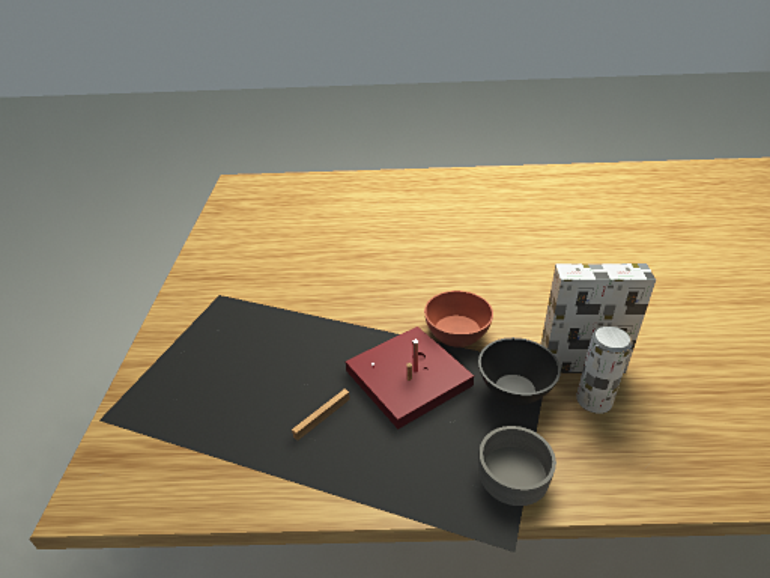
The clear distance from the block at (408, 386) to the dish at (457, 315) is 0.9 cm.
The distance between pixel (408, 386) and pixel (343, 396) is 10.1 cm.
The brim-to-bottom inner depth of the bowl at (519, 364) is 5.3 cm.
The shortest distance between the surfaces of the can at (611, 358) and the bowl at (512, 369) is 3.2 cm.
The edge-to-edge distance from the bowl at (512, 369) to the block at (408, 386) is 1.7 cm.
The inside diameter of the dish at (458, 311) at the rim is 11.3 cm.
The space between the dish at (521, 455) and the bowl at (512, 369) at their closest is 4.5 cm.
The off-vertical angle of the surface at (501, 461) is 90 deg.
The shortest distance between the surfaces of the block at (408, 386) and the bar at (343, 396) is 2.8 cm.
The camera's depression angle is 37 deg.
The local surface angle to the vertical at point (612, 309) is 0 deg.
